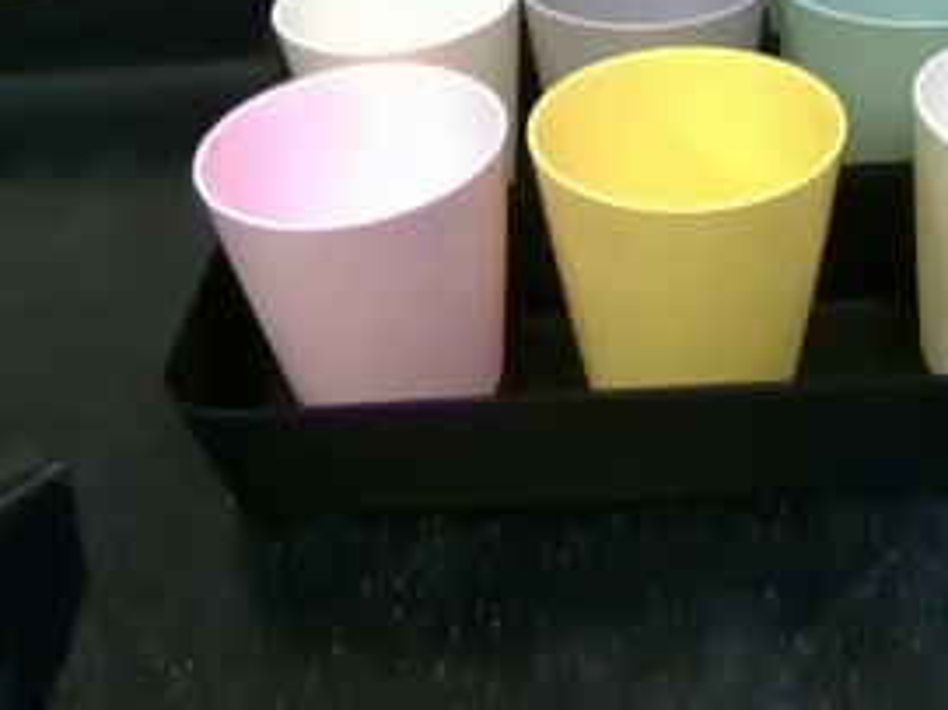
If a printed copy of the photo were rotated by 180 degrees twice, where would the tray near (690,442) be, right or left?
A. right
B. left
A.
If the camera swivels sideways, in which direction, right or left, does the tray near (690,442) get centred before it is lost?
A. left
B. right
B.
